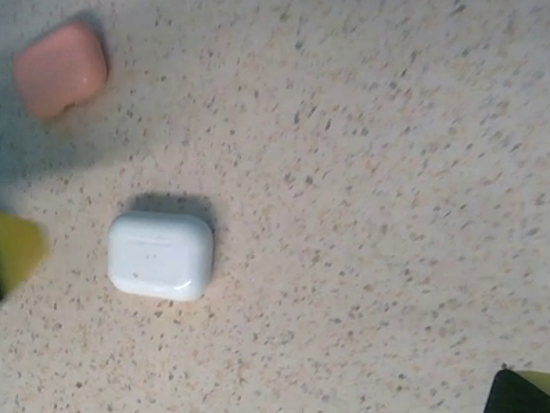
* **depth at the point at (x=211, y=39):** 29 centimeters
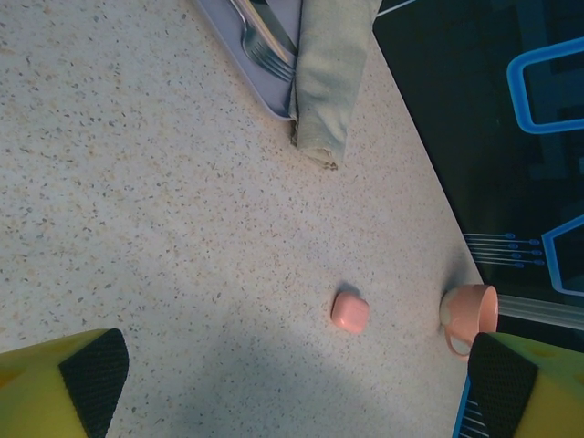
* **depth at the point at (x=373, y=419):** 51 centimeters
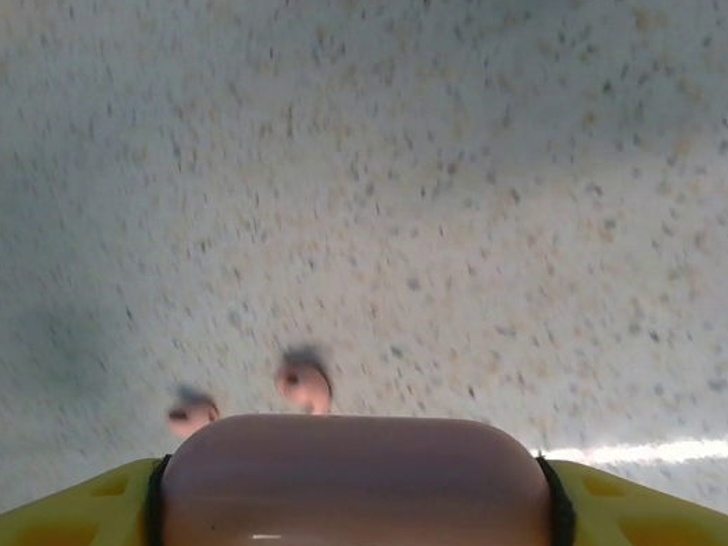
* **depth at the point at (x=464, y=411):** 19 centimeters
